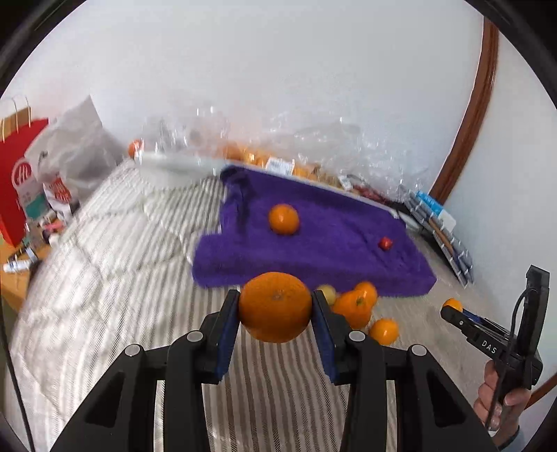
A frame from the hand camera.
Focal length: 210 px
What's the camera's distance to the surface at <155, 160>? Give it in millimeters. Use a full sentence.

The surface at <155, 160> has a depth from the camera of 226 millimeters.

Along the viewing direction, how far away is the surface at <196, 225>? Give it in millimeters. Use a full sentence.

The range from the camera to the surface at <196, 225> is 261 millimeters.

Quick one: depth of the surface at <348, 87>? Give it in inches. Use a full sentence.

From the viewpoint of this photo, the surface at <348, 87> is 16 inches away.

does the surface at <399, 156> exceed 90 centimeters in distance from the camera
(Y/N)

N

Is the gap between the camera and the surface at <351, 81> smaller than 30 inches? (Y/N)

Y

